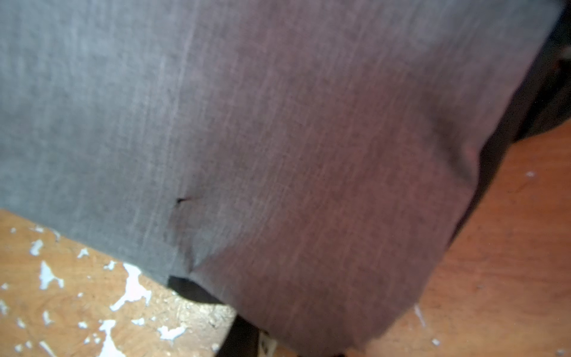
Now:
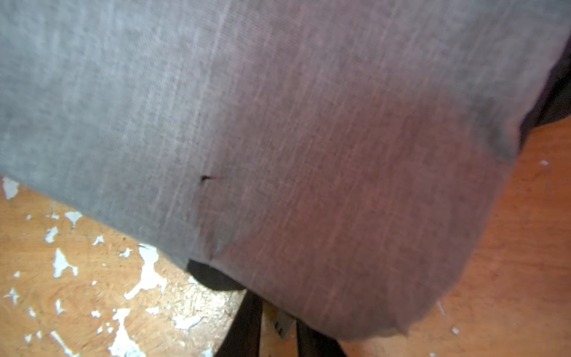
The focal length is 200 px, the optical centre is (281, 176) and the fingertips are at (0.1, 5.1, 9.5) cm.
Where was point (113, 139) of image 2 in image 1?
[87, 164]
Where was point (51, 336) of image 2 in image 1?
[41, 345]
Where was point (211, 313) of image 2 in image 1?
[195, 324]
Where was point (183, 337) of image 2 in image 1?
[169, 347]
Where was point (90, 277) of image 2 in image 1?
[76, 289]
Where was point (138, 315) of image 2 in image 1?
[124, 326]
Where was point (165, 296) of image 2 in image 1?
[150, 308]
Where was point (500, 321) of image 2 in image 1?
[480, 332]
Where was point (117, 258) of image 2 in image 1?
[102, 271]
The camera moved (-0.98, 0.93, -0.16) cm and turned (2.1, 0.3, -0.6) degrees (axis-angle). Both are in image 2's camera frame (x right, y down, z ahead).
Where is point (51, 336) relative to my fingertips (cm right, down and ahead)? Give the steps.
In image 1: (41, 345)
Lens distortion: small
With the camera's turn undone = (41, 345) rotated by (-2.1, -0.3, 0.6) degrees = (29, 356)
Disparity in x = 29 - 51 = -22 px
Pixels from centre = 29 - 281 = -252 px
Depth = (focal length * move right - pixels from centre * move ahead) / disparity = (200 * (-0.98) - (-252) * (-0.16)) / (-22) = (-196 - 40.32) / (-22) = -236.32 / (-22) = 10.7 cm
Right of the camera: about -12.3 cm
Down from the camera: about 8.0 cm
Offset = (right, down, depth) - fingertips = (-12.3, 8.0, 10.7) - (0.1, 5.1, 9.5) = (-12.4, 2.9, 1.2) cm
Between the fingers? no
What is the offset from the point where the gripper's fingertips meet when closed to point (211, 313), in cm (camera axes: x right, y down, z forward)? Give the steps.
In image 1: (195, 324)
Lens distortion: small
With the camera's turn undone = (195, 324) rotated by (-2.1, -0.3, 0.6) degrees = (190, 335)
Disparity in y = 335 - 313 = 22 px
Pixels from centre = 335 - 176 = 159 px
Depth = (focal length * move down - pixels from centre * move ahead) / disparity = (200 * 0.93 - 159 * (-0.16)) / 22 = (186 - (-25.44)) / 22 = 211.44 / 22 = 9.6 cm
Right of the camera: about -3.4 cm
Down from the camera: about 6.1 cm
Offset = (right, down, depth) - fingertips = (-3.4, 6.1, 9.6) - (0.1, 5.1, 9.5) = (-3.5, 1.0, 0.1) cm
Between the fingers? maybe
